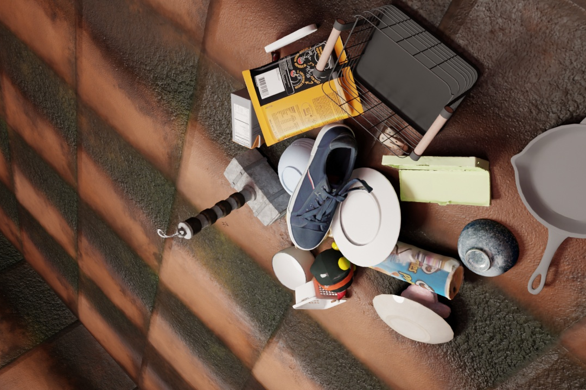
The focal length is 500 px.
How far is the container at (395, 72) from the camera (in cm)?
84.6
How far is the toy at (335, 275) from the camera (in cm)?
118.2
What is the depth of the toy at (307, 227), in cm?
115.8
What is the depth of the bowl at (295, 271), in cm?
127.8
